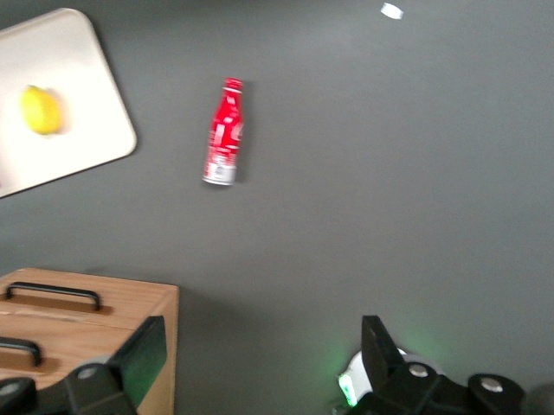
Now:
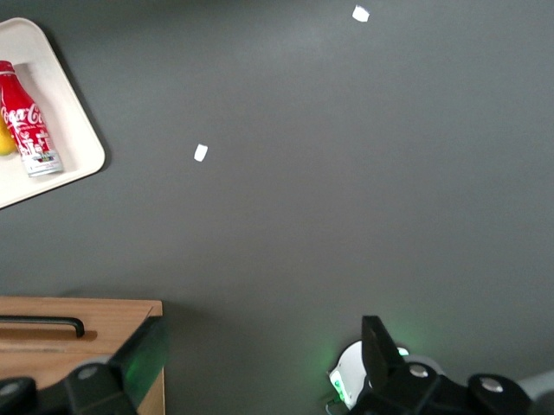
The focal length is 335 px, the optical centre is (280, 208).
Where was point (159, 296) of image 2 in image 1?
[177, 281]
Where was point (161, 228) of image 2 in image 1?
[182, 214]
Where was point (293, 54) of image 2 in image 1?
[323, 49]
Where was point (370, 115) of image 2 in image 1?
[398, 114]
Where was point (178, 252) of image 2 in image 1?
[197, 239]
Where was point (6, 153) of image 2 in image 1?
[46, 132]
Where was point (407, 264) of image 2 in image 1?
[428, 270]
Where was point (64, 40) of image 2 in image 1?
[107, 30]
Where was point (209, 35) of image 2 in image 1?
[241, 29]
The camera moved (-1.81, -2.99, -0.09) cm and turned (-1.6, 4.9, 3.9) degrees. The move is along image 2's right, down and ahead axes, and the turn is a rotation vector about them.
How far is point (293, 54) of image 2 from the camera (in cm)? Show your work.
Match in image 1: (323, 49)
Lens distortion: small
Without the rotation = (323, 49) rotated by (1.6, -4.9, -3.9) degrees = (283, 37)
Parallax in y = 37 − 54 = -17 px
Pixels from centre = 37 − 208 = -171 px
Depth = (focal length × move down − pixels from centre × move ahead) ÷ parallax = (335 × (-2.99) − (-171) × (-0.09)) ÷ (-17) = (-1001.65 − 15.39) ÷ (-17) = -1017.04 ÷ (-17) = 59.8 cm
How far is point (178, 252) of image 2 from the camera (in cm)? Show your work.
Match in image 1: (197, 239)
Lens distortion: small
Without the rotation = (197, 239) rotated by (1.6, -4.9, -3.9) degrees = (168, 237)
Parallax in y = 237 − 252 = -15 px
Pixels from centre = 237 − 208 = 29 px
Depth = (focal length × move down − pixels from centre × move ahead) ÷ parallax = (335 × (-2.99) − 29 × (-0.09)) ÷ (-15) = (-1001.65 − (-2.61)) ÷ (-15) = -999.04 ÷ (-15) = 66.6 cm
